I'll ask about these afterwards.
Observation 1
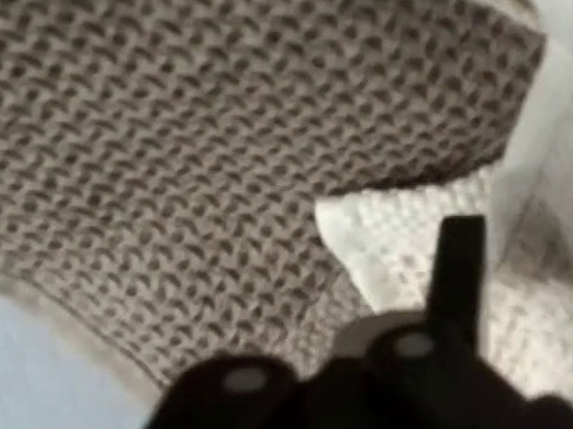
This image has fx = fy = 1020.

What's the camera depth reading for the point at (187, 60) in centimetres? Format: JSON {"value_cm": 17.3}
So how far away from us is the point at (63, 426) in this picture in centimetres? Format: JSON {"value_cm": 25.0}
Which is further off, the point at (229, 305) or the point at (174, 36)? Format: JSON {"value": "point at (229, 305)"}
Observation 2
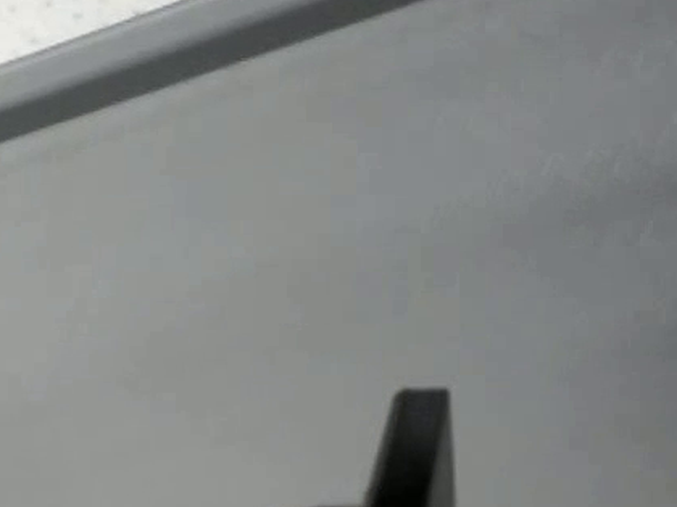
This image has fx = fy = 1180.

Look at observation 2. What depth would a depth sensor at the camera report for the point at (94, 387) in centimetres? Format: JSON {"value_cm": 38.9}
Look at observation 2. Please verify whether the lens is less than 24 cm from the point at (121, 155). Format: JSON {"value": false}
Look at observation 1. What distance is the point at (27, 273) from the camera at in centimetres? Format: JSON {"value_cm": 20.9}
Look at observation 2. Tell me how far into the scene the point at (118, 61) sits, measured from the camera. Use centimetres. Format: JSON {"value_cm": 33.5}
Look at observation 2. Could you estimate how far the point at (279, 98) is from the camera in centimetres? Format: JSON {"value_cm": 34.3}
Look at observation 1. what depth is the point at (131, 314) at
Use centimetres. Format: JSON {"value_cm": 21.1}
